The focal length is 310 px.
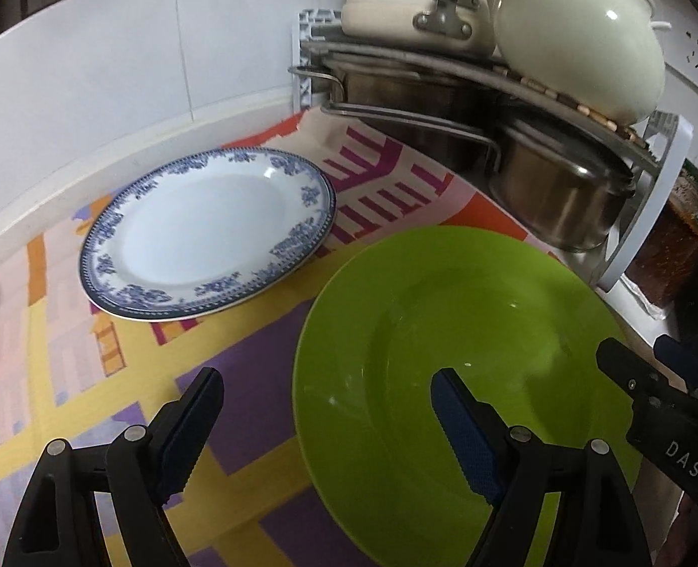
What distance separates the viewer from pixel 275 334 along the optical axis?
165 millimetres

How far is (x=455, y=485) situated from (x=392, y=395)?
5.5 centimetres

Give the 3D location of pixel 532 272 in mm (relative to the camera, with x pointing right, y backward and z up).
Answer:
(130, -191, 8)

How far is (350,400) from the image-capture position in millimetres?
128

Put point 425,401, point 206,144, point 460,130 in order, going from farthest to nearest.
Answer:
point 206,144, point 460,130, point 425,401

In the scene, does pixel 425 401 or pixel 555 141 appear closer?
pixel 425 401

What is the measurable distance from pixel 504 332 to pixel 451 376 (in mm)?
94

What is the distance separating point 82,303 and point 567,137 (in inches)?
15.48

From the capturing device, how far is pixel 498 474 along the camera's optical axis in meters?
0.060

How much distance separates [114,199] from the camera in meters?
0.228

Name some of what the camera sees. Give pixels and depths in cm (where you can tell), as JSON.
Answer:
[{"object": "lime green plate", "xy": [461, 330], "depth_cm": 17.1}, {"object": "cream kettle", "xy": [581, 38]}, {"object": "blue-and-white floral plate", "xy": [210, 234], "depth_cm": 21.3}]

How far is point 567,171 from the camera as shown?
0.184 meters

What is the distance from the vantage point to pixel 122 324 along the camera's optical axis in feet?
0.517

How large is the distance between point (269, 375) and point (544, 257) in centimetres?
20.2

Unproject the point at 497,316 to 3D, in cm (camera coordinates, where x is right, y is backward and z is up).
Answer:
(9.4, -17.9, -2.0)

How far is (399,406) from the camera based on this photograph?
13.9 cm

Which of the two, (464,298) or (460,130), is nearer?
(464,298)

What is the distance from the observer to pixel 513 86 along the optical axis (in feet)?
0.541
